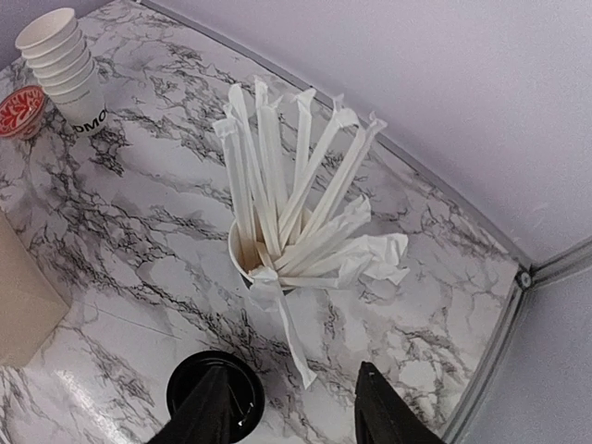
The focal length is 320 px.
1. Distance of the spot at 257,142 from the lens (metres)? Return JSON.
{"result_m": 0.27}
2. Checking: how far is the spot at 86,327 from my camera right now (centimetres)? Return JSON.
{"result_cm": 32}
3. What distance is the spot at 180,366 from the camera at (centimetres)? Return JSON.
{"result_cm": 26}
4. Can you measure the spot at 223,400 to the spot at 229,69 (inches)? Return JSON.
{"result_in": 22}
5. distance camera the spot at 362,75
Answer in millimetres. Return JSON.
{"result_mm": 460}
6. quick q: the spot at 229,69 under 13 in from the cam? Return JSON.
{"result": false}
